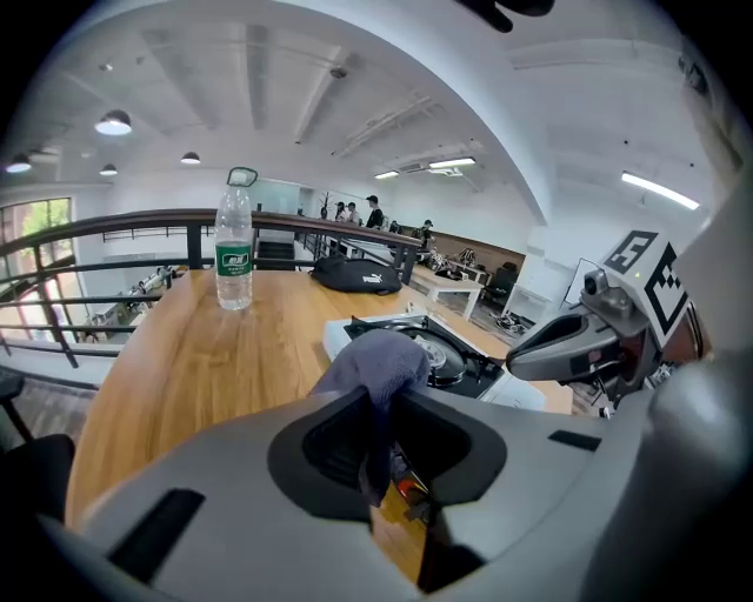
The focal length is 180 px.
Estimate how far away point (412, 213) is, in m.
5.346
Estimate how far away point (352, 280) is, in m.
0.646
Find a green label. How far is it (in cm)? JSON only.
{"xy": [233, 262], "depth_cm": 33.6}
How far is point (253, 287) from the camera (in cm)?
51.9
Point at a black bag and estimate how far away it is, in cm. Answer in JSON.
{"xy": [344, 274], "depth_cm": 64.7}
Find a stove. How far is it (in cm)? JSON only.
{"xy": [464, 370], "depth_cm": 24.3}
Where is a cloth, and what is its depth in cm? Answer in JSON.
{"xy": [382, 360], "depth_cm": 9.8}
